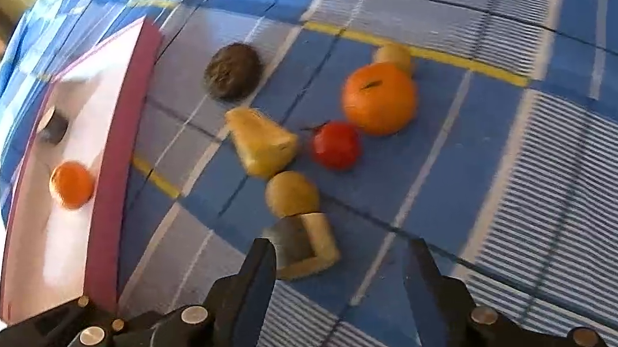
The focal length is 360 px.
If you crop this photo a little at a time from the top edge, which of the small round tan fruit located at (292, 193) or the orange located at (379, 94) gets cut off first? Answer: the orange
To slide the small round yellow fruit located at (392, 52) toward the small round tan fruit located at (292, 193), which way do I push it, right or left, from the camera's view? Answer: left
